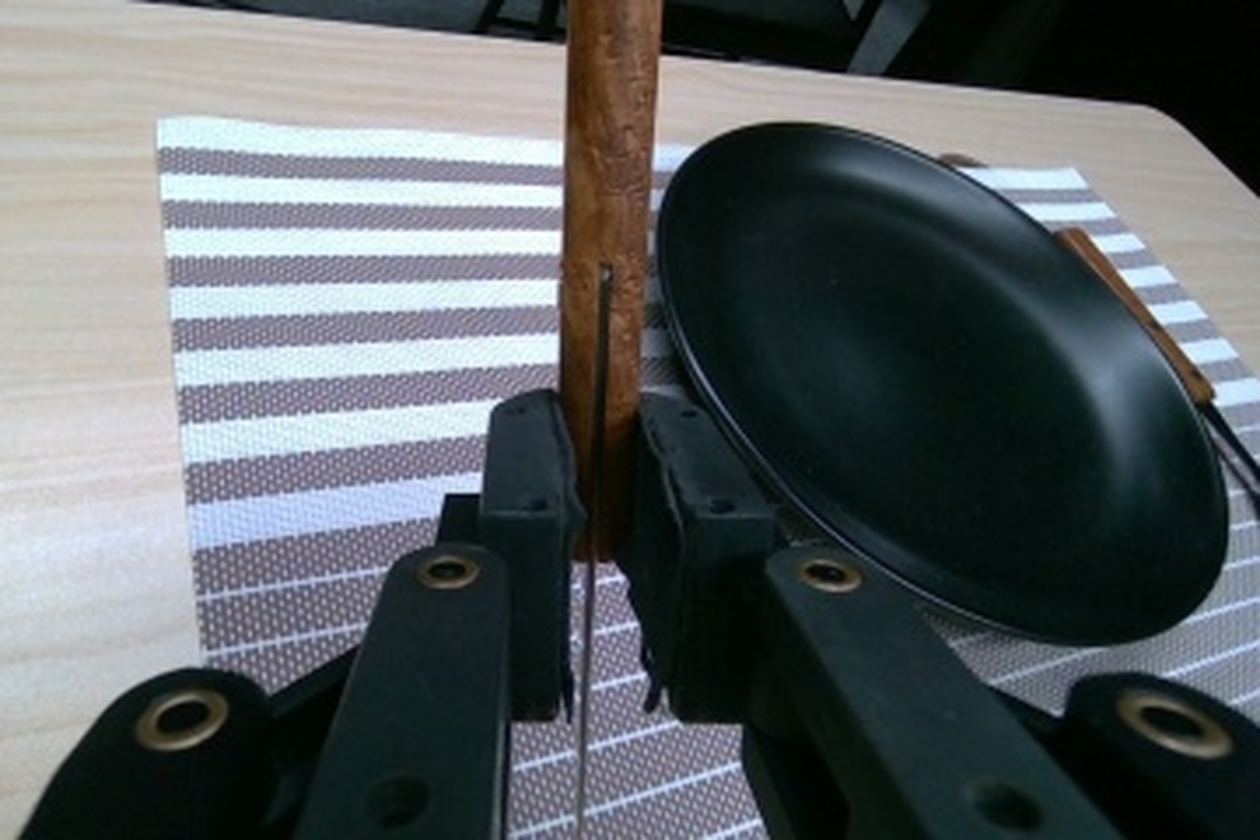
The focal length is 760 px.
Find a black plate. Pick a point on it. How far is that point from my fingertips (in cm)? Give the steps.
Where the fingertips would meet: at (597, 470), depth ~ 11.4 cm
Black plate: at (925, 369), depth ~ 27.2 cm
Forward = object depth - fingertip depth = 27.2 - 11.4 = 15.8 cm
Right of the fingertips ~ 13.2 cm
Down from the fingertips ~ -2.6 cm
Total distance = sqrt(forward**2 + right**2 + down**2) = sqrt(15.8**2 + 13.2**2 + (-2.6)**2) = 20.8 cm
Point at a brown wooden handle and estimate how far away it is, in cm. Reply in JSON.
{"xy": [614, 180], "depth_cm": 9.1}
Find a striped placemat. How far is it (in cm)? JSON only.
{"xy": [355, 351], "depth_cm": 21.5}
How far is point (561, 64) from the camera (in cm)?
32.7
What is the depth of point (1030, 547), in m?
0.23
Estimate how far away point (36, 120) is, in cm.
22.9
